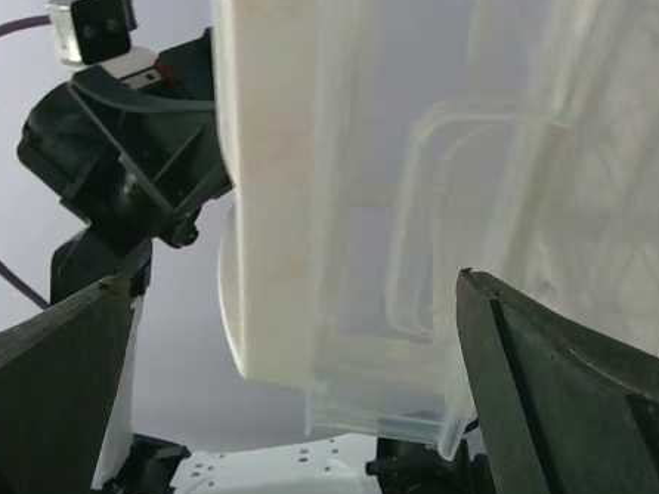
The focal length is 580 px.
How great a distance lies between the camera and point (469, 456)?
0.510 meters

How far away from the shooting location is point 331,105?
17.0 cm

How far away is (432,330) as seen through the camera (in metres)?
0.230

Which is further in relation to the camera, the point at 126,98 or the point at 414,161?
the point at 126,98

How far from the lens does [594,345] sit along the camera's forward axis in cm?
9.5

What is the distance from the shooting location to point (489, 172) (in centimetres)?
19.0

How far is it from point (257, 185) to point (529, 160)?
88 mm

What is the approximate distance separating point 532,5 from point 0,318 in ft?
2.881

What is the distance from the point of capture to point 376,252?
20.7 centimetres

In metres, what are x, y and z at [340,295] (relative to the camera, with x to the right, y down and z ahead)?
(0.004, 0.018, 0.217)

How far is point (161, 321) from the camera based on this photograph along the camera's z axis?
807 mm

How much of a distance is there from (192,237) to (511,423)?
36.2cm

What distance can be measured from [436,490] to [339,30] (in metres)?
0.410

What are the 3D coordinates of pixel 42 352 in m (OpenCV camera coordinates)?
(-0.050, 0.018, 0.101)

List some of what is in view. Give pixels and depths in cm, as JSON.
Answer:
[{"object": "translucent drawers", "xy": [433, 148], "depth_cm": 18.4}]

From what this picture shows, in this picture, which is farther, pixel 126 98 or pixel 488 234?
pixel 126 98

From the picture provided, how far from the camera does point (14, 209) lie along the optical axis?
30.49 inches

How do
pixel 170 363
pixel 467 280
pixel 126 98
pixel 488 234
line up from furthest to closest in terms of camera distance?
pixel 170 363 → pixel 126 98 → pixel 488 234 → pixel 467 280
